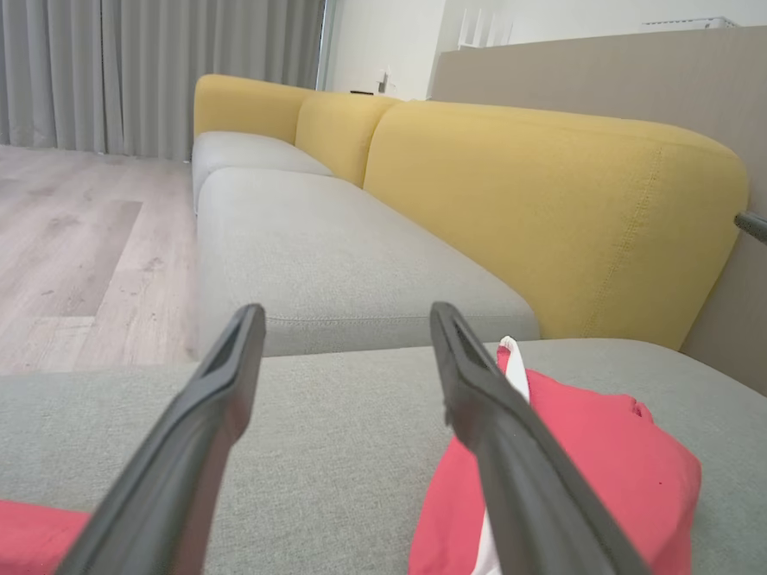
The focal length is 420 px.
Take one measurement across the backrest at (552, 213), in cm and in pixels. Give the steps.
True size ≈ 44.4 cm
Opposite edges: (540, 327), (563, 113)
Size in the image = sqrt((563 - 540)^2 + (327 - 113)^2) = 215 px
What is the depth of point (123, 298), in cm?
121.1
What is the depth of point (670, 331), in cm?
79.0
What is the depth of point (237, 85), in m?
2.539
